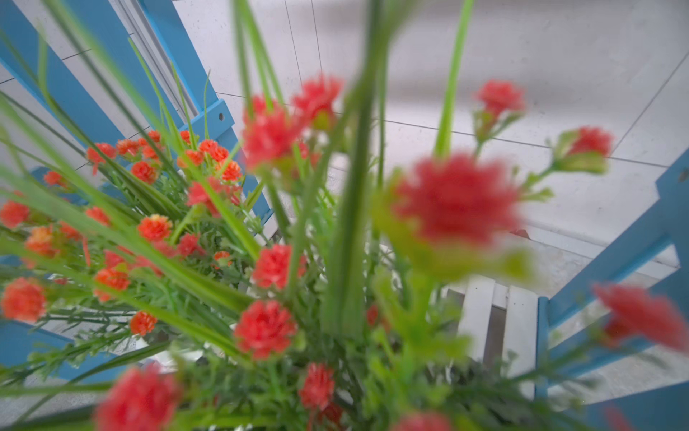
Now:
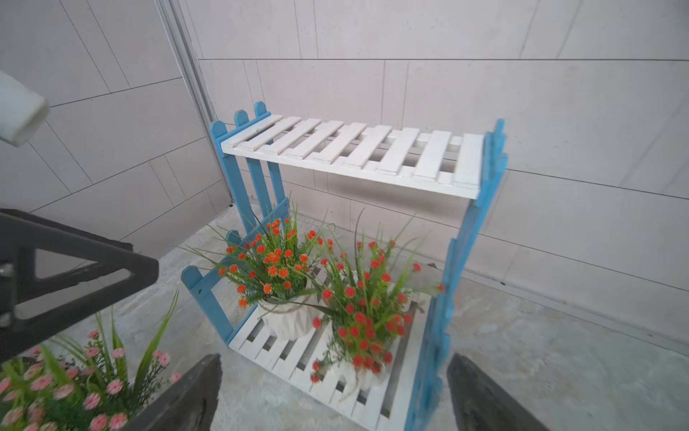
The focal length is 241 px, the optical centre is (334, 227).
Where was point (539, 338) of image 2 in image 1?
out of view
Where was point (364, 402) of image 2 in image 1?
out of view
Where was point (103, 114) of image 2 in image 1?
out of view
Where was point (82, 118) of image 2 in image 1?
out of view
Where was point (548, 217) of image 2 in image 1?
out of view
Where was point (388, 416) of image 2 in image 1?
out of view
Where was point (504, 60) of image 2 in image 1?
out of view
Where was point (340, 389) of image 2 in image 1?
out of view
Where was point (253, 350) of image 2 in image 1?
hidden
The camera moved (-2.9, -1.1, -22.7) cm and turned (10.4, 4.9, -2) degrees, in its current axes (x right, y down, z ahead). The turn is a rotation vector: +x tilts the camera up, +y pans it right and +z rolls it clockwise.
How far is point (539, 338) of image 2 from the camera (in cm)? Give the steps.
Match in image 1: out of view, so can't triangulate
Estimated depth ≈ 37.4 cm
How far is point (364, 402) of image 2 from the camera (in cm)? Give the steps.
Match in image 1: out of view, so can't triangulate
Estimated depth ≈ 32.9 cm
